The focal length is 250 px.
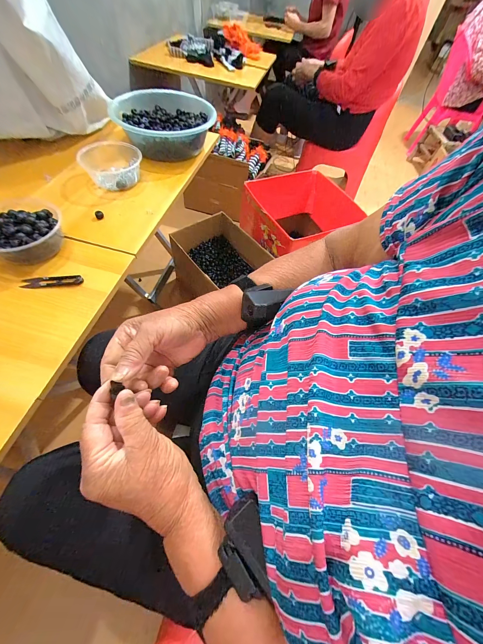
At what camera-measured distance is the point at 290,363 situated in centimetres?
20.0

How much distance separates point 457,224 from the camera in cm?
14.5

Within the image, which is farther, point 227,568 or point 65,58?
point 65,58

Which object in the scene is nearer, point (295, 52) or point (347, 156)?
point (347, 156)

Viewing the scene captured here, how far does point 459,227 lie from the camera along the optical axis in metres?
0.14

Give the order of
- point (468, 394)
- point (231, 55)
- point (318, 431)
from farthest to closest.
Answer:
point (231, 55) > point (318, 431) > point (468, 394)

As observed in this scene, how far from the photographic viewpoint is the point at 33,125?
0.60 metres

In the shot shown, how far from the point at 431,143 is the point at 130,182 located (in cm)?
237.3

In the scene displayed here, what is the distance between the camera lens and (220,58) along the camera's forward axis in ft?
3.77

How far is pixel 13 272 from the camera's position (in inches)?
17.74

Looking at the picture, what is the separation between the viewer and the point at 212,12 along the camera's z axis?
1.47m

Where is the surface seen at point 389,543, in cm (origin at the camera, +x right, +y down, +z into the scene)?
(7.1, 10.6, 11.8)

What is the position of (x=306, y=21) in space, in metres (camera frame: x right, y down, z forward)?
(0.401, -1.851, 1.519)

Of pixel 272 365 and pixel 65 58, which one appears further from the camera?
pixel 65 58

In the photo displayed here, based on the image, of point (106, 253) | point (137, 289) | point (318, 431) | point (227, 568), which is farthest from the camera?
point (137, 289)

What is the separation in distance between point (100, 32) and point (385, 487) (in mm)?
1638

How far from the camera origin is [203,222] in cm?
97.1

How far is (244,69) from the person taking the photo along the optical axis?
1.18 meters

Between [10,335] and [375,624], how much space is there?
0.52 metres

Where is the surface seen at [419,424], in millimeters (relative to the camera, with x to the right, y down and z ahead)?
(91, 53, 127)

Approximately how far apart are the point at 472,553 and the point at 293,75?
1645 millimetres

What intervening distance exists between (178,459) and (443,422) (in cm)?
19.4

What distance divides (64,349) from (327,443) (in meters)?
0.41
